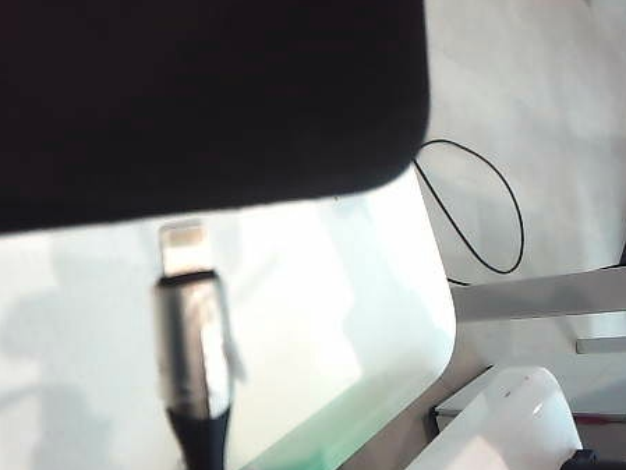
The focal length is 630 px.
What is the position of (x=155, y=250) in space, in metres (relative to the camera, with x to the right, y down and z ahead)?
(-0.074, 0.007, 0.292)

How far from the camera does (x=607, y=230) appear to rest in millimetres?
2372

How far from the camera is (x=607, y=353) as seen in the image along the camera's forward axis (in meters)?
1.771

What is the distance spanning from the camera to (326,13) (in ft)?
0.267

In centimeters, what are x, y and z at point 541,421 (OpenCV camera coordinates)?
(13.2, 10.8, 37.4)

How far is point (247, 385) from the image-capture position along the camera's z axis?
0.314 m

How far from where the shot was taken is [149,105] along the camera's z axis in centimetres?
6.8

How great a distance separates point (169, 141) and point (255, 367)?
0.263 metres

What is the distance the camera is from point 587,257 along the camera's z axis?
219.2 centimetres

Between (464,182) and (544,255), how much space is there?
444mm

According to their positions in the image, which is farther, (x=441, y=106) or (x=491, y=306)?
(x=441, y=106)

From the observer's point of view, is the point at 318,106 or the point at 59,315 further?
the point at 59,315

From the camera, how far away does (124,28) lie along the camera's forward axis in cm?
6.6

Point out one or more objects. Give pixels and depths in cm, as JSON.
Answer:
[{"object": "black phone", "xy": [99, 46], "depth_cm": 6.4}, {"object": "silver plug", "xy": [193, 353], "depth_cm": 8.5}]

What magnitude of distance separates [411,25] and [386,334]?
0.326 m

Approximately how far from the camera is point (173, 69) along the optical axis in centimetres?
7.1

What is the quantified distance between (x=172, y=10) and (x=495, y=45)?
2.068 metres
